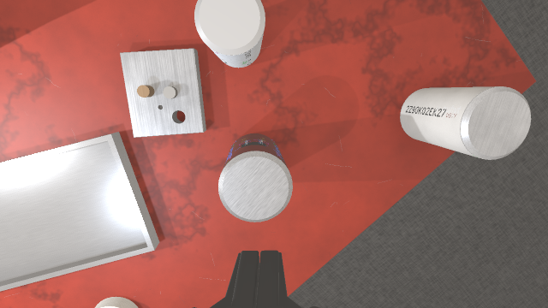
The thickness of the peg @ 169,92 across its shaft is 1.3 cm.
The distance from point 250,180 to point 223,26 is 12.5 cm.
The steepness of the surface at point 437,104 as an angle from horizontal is 90°.
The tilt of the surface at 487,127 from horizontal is 0°.
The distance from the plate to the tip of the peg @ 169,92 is 1.0 cm.
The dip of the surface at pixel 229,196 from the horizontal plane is 0°.
